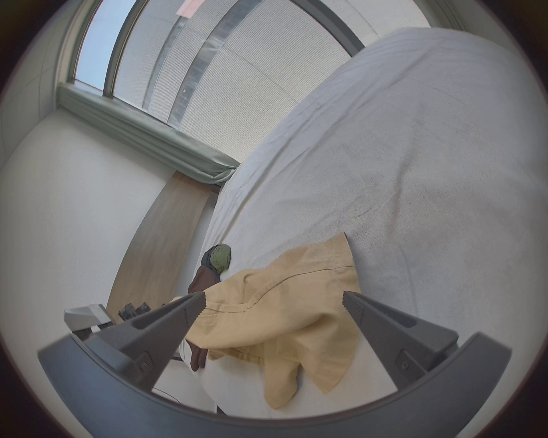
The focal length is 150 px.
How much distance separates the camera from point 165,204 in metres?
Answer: 1.005
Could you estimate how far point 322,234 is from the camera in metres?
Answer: 0.255
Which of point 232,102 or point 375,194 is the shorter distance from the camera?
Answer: point 375,194
